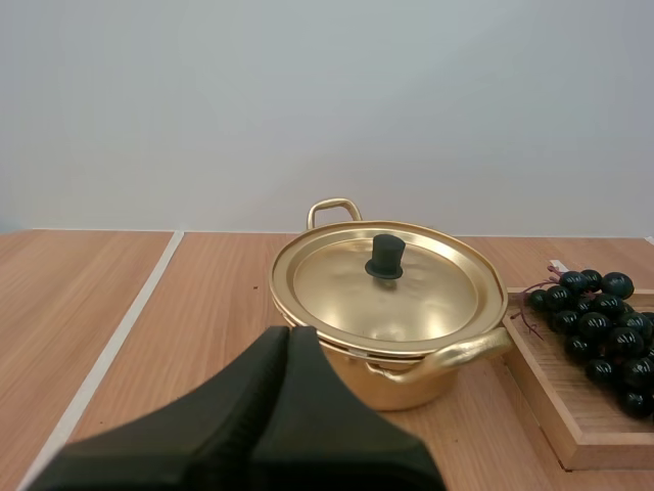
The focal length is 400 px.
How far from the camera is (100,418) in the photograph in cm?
26.2

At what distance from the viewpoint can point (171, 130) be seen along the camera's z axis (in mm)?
429

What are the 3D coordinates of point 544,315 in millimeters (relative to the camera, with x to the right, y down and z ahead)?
(188, 65, 353)

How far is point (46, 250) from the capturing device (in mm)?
443

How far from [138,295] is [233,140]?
19.0cm

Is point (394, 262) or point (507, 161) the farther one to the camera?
point (507, 161)

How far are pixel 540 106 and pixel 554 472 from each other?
1.184 feet

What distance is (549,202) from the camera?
49.4 cm

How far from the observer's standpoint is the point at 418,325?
0.248 m

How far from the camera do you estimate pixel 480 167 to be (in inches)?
18.38

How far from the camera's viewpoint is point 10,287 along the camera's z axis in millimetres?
382

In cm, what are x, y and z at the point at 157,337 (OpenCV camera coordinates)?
(-14.8, 7.9, 33.2)

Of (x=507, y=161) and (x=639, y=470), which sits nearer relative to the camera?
(x=639, y=470)

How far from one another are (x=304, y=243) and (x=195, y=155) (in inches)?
7.89

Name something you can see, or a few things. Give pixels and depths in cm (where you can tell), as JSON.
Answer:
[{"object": "golden lid", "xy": [383, 292], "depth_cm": 27.2}, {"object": "golden pot", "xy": [409, 384]}]

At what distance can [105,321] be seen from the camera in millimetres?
345

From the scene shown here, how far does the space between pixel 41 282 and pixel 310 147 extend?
30.7cm

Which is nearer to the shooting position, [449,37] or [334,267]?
[334,267]
